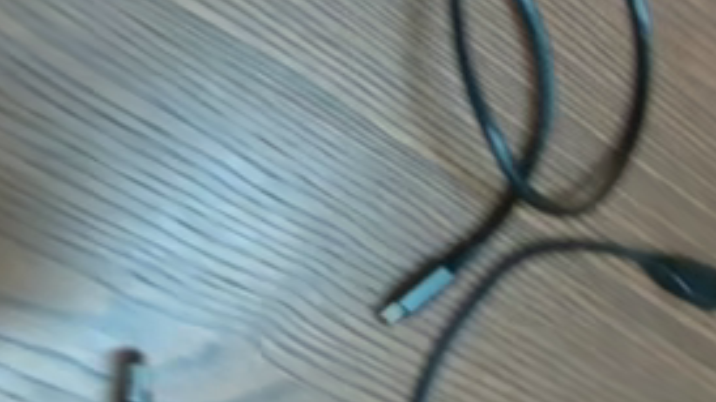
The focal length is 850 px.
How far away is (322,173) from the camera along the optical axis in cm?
28.6

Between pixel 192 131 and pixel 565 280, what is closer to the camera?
pixel 192 131

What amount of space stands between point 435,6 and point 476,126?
4.4cm

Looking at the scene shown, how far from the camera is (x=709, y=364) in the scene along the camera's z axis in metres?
0.374

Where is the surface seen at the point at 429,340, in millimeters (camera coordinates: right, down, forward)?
(26, 51, 310)

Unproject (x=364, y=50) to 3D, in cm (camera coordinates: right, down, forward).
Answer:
(0.1, -4.9, 29.0)

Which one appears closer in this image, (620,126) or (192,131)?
(192,131)

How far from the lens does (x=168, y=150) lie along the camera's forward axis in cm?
26.2

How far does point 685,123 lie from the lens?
35.6 centimetres

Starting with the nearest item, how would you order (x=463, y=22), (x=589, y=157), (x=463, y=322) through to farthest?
(x=463, y=22) → (x=463, y=322) → (x=589, y=157)

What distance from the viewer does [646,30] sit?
0.341m

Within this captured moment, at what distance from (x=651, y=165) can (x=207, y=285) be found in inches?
7.31

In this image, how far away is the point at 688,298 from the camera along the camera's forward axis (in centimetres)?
35.6

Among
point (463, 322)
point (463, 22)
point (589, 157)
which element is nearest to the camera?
point (463, 22)

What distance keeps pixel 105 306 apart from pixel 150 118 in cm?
5.9

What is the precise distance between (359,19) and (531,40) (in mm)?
68

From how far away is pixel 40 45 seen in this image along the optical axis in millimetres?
243

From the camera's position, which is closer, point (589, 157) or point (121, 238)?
point (121, 238)

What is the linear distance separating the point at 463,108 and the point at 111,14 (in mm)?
125

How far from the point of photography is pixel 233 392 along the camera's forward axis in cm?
27.7

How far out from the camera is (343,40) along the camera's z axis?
0.286m

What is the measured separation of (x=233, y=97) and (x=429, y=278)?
0.093 meters

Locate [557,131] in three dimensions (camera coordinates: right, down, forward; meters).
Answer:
(0.073, -0.025, 0.328)
